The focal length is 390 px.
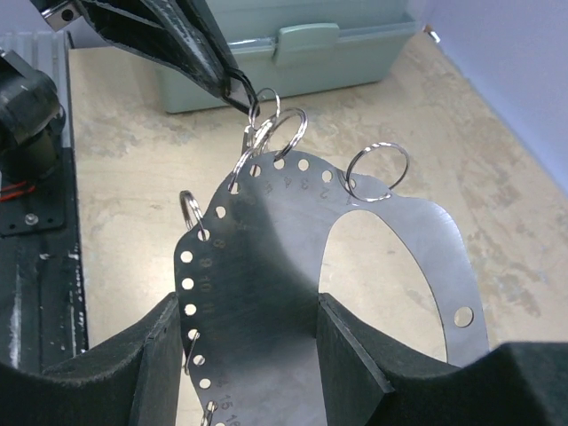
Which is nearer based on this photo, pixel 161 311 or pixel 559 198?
pixel 161 311

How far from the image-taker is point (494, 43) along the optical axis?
738mm

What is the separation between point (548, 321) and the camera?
49.5 cm

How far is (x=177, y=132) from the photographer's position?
554 mm

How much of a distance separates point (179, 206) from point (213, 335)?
37.2 centimetres

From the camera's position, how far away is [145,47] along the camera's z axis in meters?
0.19

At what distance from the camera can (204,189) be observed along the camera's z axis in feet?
1.66

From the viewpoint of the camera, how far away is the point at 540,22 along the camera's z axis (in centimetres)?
65.8

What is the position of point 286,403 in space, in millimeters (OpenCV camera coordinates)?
(1, 70, 140)

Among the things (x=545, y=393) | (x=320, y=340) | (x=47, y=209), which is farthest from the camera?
(x=47, y=209)

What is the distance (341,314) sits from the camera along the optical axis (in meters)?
0.11

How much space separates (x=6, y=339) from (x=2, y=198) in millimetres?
169

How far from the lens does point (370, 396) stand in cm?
6.7

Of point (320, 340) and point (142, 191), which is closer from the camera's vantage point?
point (320, 340)

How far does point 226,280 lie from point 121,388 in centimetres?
7.2

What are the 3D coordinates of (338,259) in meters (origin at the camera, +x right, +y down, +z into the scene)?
(0.067, 0.058, 0.487)

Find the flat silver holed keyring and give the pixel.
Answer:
(291, 257)

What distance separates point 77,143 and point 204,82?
0.42 meters
